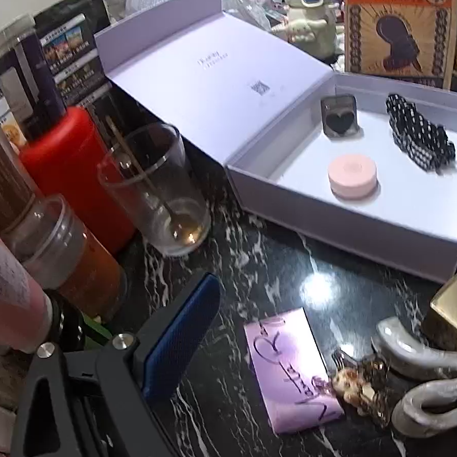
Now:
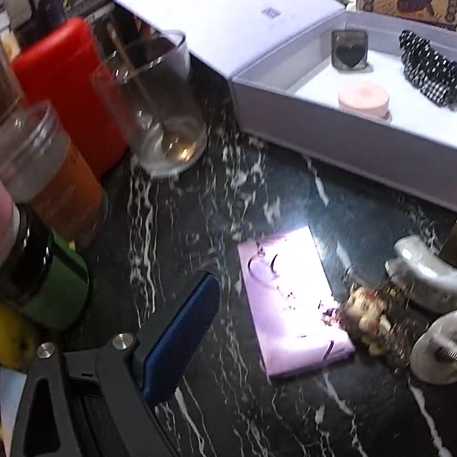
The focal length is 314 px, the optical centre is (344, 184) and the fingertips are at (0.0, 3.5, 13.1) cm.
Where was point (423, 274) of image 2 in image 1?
[400, 353]
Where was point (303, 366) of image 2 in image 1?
[303, 425]
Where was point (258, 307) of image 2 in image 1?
[264, 378]
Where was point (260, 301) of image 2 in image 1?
[265, 373]
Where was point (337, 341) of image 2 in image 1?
[329, 406]
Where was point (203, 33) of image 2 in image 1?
[197, 117]
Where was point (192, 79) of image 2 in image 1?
[189, 167]
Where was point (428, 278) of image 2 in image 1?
[404, 355]
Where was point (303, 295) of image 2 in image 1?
[300, 369]
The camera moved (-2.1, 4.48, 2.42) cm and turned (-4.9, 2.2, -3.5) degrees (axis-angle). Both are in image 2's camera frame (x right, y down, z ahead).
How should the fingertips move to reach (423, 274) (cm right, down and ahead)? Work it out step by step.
Same point in image 1: (400, 353)
Lens distortion: too large to triangulate
Depth by eye ≈ 16.4 cm
Right of the camera ≈ 4.3 cm
Down from the camera ≈ 5.0 cm
From the fingertips = (right, down, depth) - fingertips = (4.3, 5.0, 16.4) - (0.0, 3.5, 13.1) = (4.3, 1.5, 3.3) cm
Would closing now pinch that exact spot? no
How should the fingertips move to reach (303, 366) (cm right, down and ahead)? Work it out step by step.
Same point in image 1: (303, 425)
Lens distortion: too large to triangulate
Depth by eye ≈ 14.6 cm
Right of the camera ≈ -2.2 cm
Down from the camera ≈ 9.7 cm
From the fingertips = (right, down, depth) - fingertips = (-2.2, 9.7, 14.6) - (0.0, 3.5, 13.1) = (-2.2, 6.2, 1.5) cm
Would closing now pinch that exact spot? no
